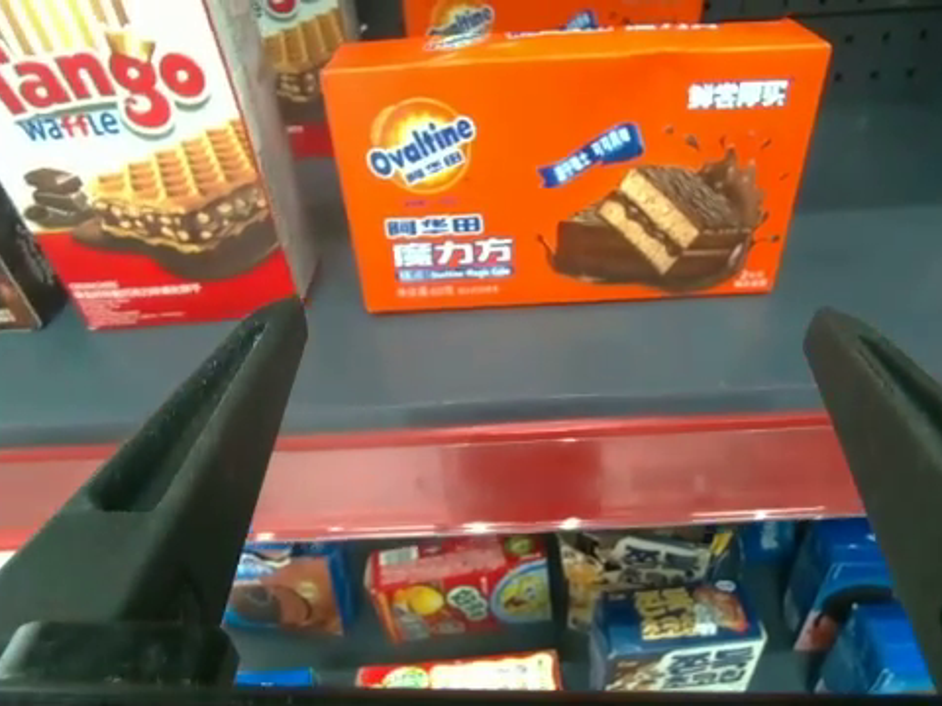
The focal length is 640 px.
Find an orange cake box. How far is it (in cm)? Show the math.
Pixel: (572, 163)
Endpoints: (341, 177), (805, 154)
Size in the image = sqrt((805 - 341)^2 + (177 - 154)^2) = 465 px
True size ≈ 17.3 cm
Distance from the camera = focal length * true size / size in the image = 640 * 17.3 / 465 = 23.8 cm
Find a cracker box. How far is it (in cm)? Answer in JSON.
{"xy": [108, 91], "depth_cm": 21.2}
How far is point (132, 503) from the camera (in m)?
0.081
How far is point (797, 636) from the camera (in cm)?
55.5
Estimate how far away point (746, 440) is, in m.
0.224
